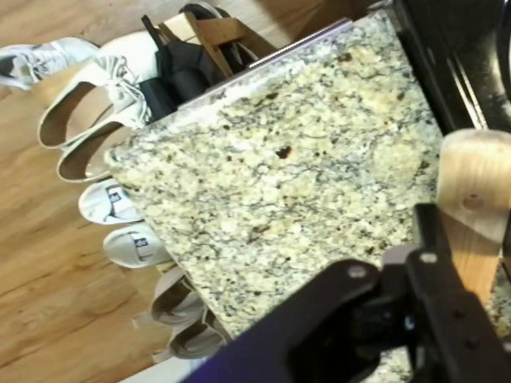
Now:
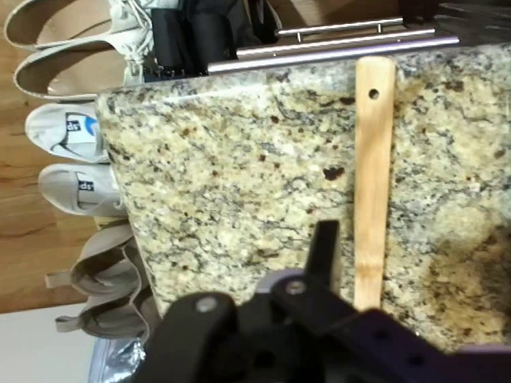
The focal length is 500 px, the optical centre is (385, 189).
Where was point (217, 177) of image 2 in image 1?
[203, 183]
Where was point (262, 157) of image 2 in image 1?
[228, 158]
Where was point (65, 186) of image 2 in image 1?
[125, 247]
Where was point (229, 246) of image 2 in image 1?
[232, 231]
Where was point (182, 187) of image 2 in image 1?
[182, 198]
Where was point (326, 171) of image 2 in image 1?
[278, 152]
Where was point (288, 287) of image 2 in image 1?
on the gripper
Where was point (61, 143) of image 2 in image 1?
[111, 214]
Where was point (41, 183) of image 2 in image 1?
[106, 250]
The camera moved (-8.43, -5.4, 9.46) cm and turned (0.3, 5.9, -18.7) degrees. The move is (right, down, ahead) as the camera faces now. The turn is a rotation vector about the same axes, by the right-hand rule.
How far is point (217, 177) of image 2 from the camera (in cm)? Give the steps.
Match in image 1: (203, 183)
Lens distortion: small
Corrected for the turn = (203, 183) rotated by (-0.3, -5.9, 18.7) degrees = (155, 116)
Parallax in x = 155 - 217 = -62 px
Pixels from centre = 155 - 385 = -230 px
Depth = (focal length * move right - pixels from centre * move ahead) / parallax = (500 * (-8.43) - (-230) * 9.46) / (-62) = (-4215 - (-2175.8)) / (-62) = -2039.2 / (-62) = 32.9 cm
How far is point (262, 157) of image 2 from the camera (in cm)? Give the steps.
Match in image 1: (228, 158)
Lens distortion: small
Corrected for the turn = (228, 158) rotated by (-0.3, -5.9, 18.7) degrees = (189, 100)
Parallax in x = 189 - 262 = -73 px
Pixels from centre = 189 - 385 = -196 px
Depth = (focal length * move right - pixels from centre * move ahead) / parallax = (500 * (-8.43) - (-196) * 9.46) / (-73) = (-4215 - (-1854.16)) / (-73) = -2360.84 / (-73) = 32.3 cm
